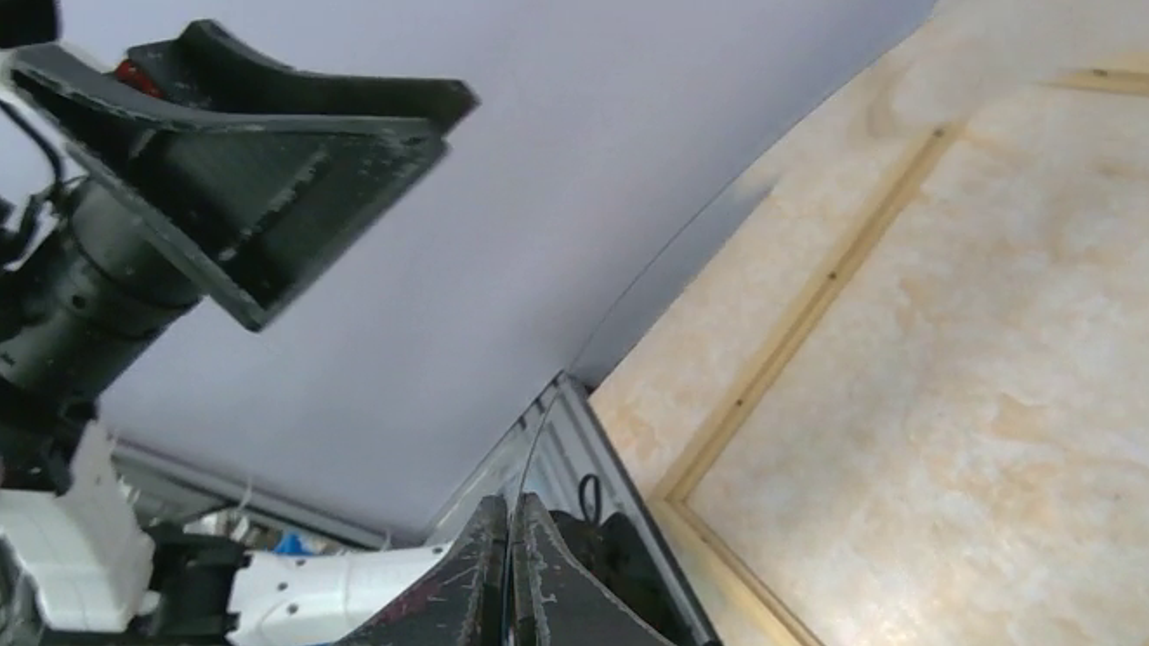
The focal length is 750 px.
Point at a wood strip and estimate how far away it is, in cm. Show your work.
Location: (901, 183)
Opposite edges: (667, 497), (942, 128)
Size in the image = √((942 − 667)² + (497 − 128)²) = 460 px
Actual size ≈ 35.6 cm
Depth = focal length × actual size ÷ size in the image = 750 × 35.6 ÷ 460 = 58.0 cm
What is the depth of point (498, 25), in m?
0.598
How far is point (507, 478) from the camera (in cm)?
82.1
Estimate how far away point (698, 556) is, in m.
0.588
